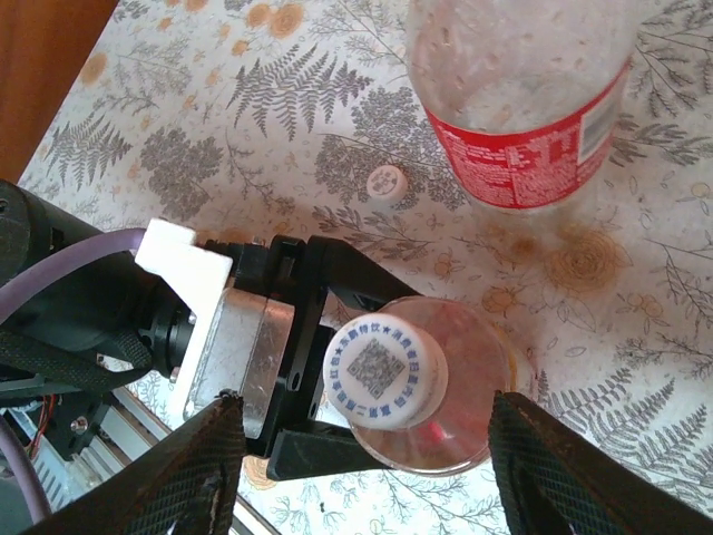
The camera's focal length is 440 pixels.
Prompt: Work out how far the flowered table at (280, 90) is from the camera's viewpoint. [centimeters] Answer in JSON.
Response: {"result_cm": 41.1}

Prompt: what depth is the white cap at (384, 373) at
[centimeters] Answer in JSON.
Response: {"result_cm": 11.0}

